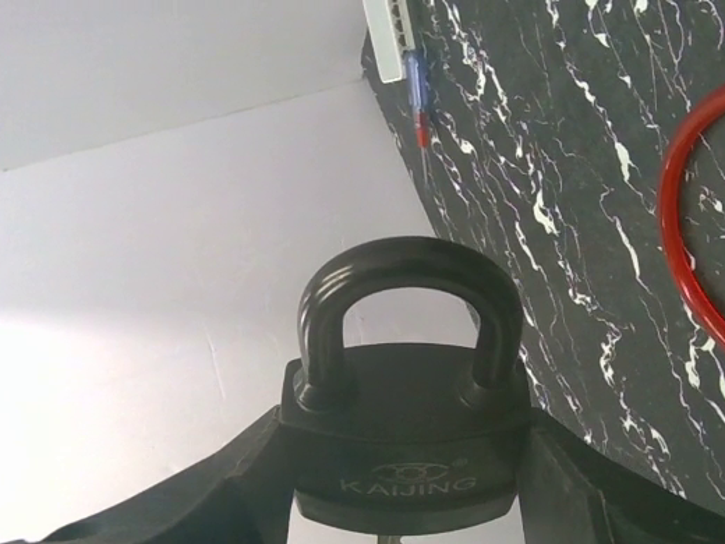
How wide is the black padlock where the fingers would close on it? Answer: ~55 mm
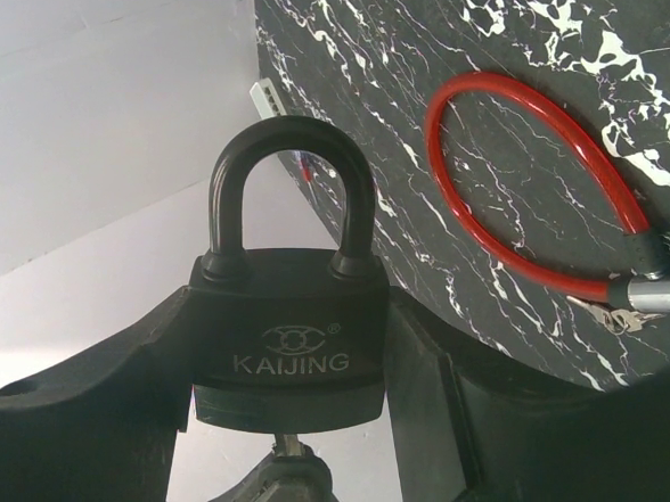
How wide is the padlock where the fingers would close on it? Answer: ~54 mm
